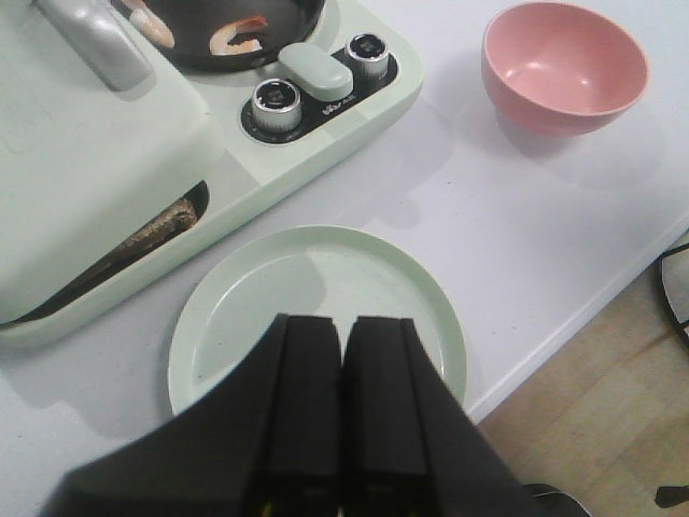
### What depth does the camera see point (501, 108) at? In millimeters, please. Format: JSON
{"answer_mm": 435}

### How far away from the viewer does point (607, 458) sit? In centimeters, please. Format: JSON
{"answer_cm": 110.7}

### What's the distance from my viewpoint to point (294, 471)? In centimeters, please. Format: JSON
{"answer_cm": 7.1}

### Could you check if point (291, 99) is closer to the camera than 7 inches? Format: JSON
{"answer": false}

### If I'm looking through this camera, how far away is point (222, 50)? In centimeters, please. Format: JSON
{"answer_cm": 41.0}

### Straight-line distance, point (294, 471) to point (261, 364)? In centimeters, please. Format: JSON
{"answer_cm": 2.4}

